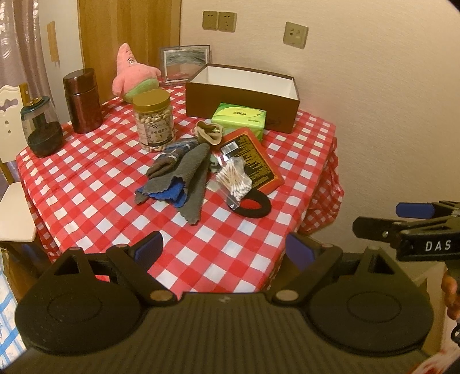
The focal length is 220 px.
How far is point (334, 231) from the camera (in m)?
1.014
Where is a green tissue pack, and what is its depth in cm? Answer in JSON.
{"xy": [230, 116], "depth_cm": 51.8}
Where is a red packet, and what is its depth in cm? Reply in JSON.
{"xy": [241, 143], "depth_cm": 47.9}
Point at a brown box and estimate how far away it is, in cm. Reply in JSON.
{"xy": [253, 95], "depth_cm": 57.0}
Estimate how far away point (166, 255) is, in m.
0.335
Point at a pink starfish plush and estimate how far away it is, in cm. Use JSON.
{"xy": [134, 78], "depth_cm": 64.5}
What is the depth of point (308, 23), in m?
0.554
